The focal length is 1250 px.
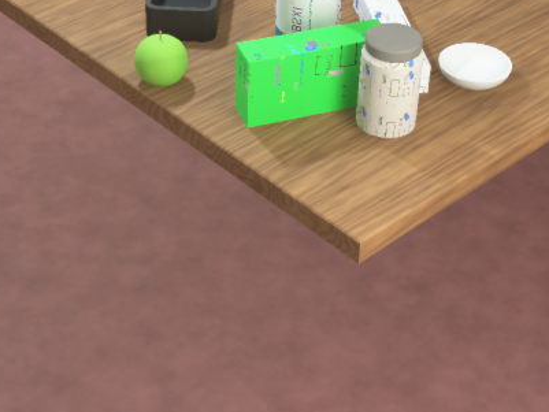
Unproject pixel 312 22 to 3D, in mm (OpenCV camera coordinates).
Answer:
(44, -212, 1438)

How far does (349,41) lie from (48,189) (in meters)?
1.375

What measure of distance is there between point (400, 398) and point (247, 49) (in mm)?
1019

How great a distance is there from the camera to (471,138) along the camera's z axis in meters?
1.377

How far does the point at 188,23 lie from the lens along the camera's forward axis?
1500mm

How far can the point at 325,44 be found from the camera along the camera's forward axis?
53.45 inches

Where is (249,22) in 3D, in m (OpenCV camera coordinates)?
(-0.031, -0.229, 1.554)

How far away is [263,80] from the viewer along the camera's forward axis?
134.7cm

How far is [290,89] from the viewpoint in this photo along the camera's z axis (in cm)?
136.9

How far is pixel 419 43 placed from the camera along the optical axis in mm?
1311

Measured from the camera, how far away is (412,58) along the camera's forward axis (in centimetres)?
130.9

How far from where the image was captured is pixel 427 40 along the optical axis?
60.37 inches
